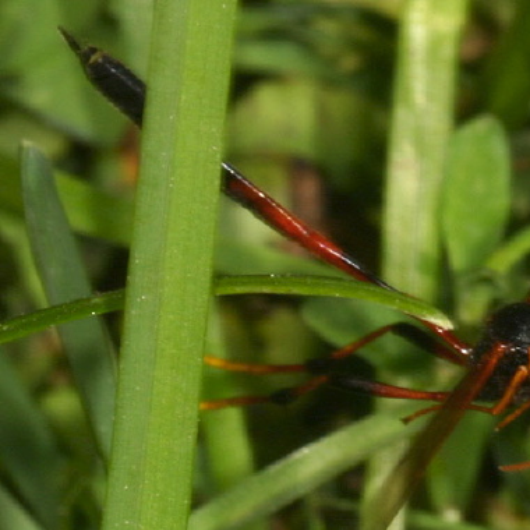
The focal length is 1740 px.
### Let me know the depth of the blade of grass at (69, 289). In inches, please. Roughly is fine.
2

